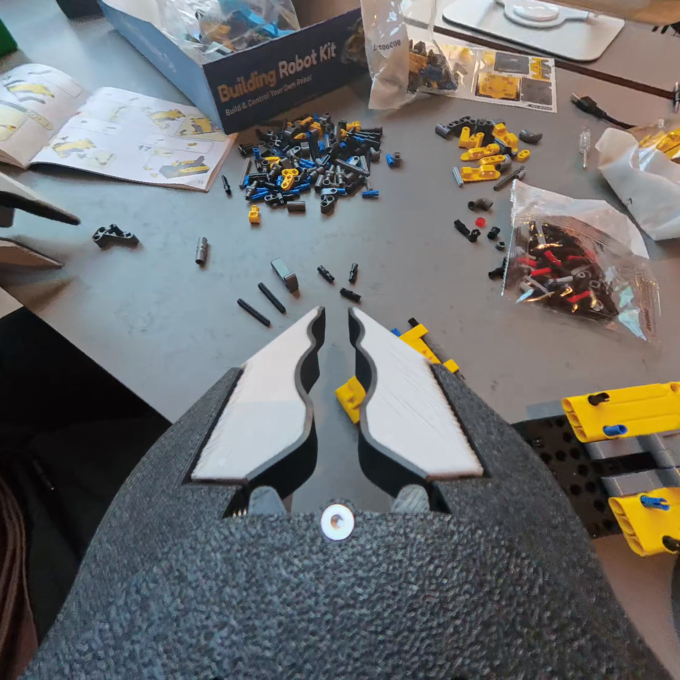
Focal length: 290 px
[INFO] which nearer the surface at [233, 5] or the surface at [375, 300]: the surface at [375, 300]
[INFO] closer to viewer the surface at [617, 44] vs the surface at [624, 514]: the surface at [624, 514]
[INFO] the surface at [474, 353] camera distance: 7.9 inches
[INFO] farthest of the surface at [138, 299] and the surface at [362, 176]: the surface at [362, 176]
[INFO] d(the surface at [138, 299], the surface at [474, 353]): 9.9 inches
